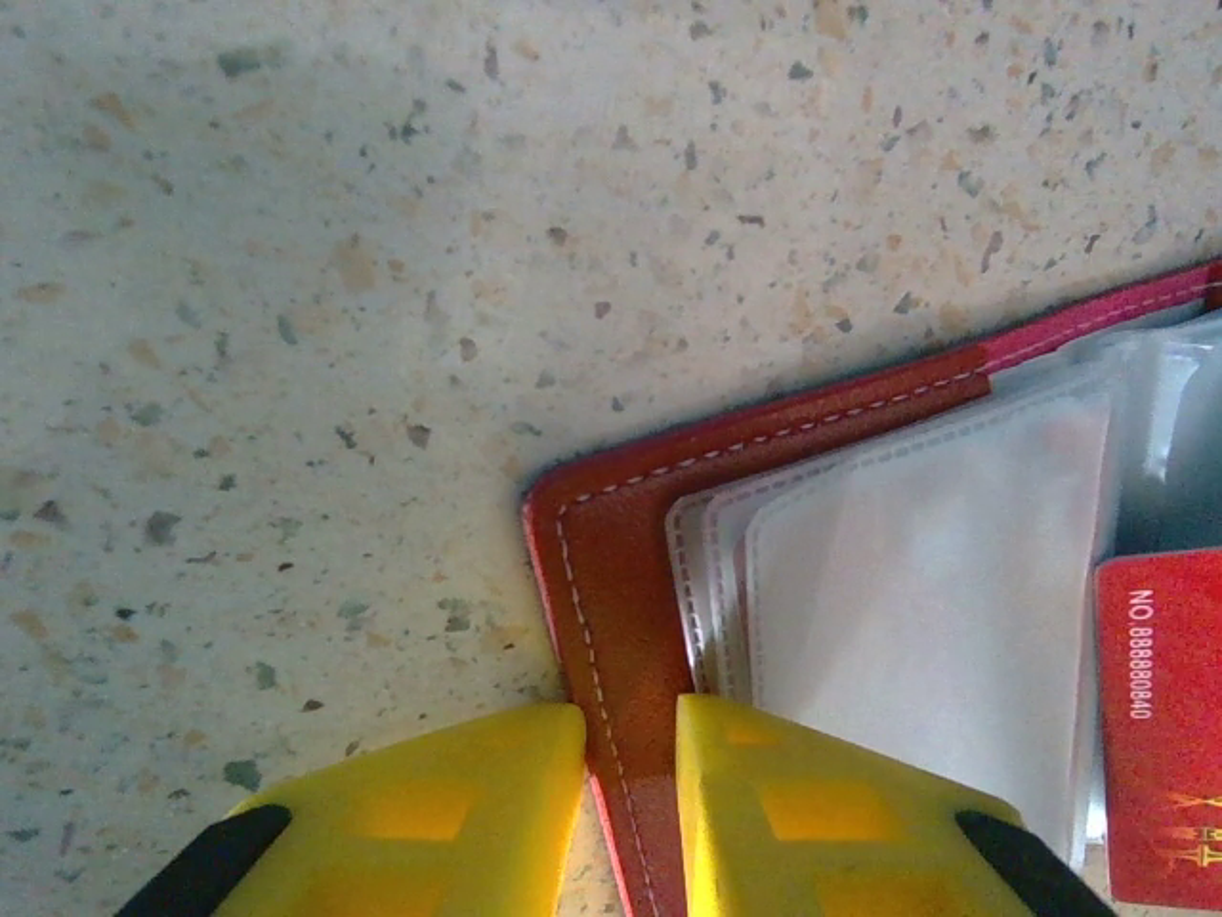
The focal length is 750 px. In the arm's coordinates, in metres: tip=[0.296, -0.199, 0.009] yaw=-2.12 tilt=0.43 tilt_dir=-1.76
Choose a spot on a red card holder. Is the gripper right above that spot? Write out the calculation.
Red card holder: pixel (596, 511)
Where the gripper would land: (621, 730)
Error right in the picture ≈ -0.004 m
Error up in the picture ≈ 0.032 m
Picture right, in the arm's axes = (cos(yaw), sin(yaw)) = (cos(-2.12), sin(-2.12)) = (-0.522, -0.853)
Picture up, in the arm's axes = (-sin(yaw), cos(yaw)) = (0.853, -0.522)
Move = error right × picture right + error up × picture up = -0.004 × (-0.522, -0.853) + 0.032 × (0.853, -0.522) = (0.029, -0.013) m
Target = tip + move = (0.296, -0.199) + (0.029, -0.013) = (0.325, -0.212) m
Distance to move = √(0.029² + (-0.013)²) = 0.032 m
Lined up (within 0.02 m)? 0.032 ≥ 0.02, so no
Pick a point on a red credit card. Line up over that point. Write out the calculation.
Red credit card: pixel (1159, 600)
Where the gripper would land: (621, 730)
Error right in the picture ≈ 0.074 m
Error up in the picture ≈ 0.010 m
Picture right, in the arm's axes = (cos(yaw), sin(yaw)) = (cos(-2.12), sin(-2.12)) = (-0.522, -0.853)
Picture up, in the arm's axes = (-sin(yaw), cos(yaw)) = (0.853, -0.522)
Move = error right × picture right + error up × picture up = 0.074 × (-0.522, -0.853) + 0.010 × (0.853, -0.522) = (-0.030, -0.068) m
Target = tip + move = (0.296, -0.199) + (-0.030, -0.068) = (0.266, -0.267) m
Distance to move = √((-0.030)² + (-0.068)²) = 0.074 m
Lined up to begin with (within 0.02 m)? 0.074 ≥ 0.02, so no
